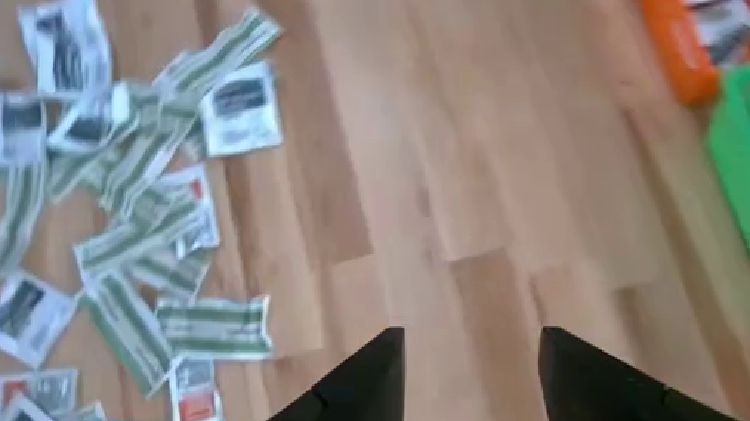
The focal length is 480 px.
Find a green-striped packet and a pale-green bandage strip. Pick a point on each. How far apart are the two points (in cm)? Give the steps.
Green-striped packet: at (120, 312), depth ≈ 31.2 cm
Pale-green bandage strip: at (212, 328), depth ≈ 30.5 cm
Gap in the image plane ≈ 6.5 cm
Depth gap = 31.2 - 30.5 = 0.7 cm
Straight-line distance = √(gap in the image plane² + depth gap²) = √(6.5² + 0.7²) = 6.5 cm
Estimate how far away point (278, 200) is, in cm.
32.0
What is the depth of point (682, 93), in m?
0.302
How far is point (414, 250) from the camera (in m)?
0.306
